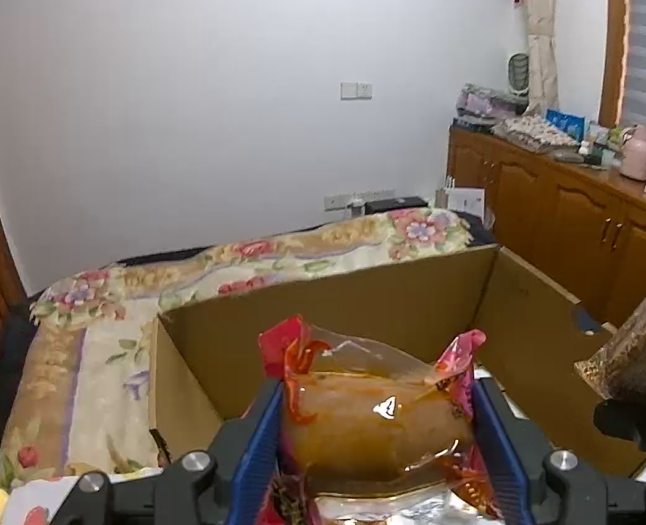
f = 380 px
[INFO] far object the point at (640, 33) vs the point at (268, 433): point at (640, 33)
[INFO] nearest pick (the point at (436, 251), the point at (478, 205)): point at (436, 251)
[INFO] relative depth the point at (494, 84) wrt the point at (113, 62) (feet): 2.0
[INFO] depth reading for the point at (496, 140) (feet): 5.6
[INFO] point-to-point distance the point at (268, 433)–the point at (113, 62) (feet): 6.2
[INFO] Euclidean the point at (478, 205)–the point at (494, 84) (feet): 2.7
[INFO] Distance (the point at (436, 251), the point at (640, 33)) (feet): 5.1
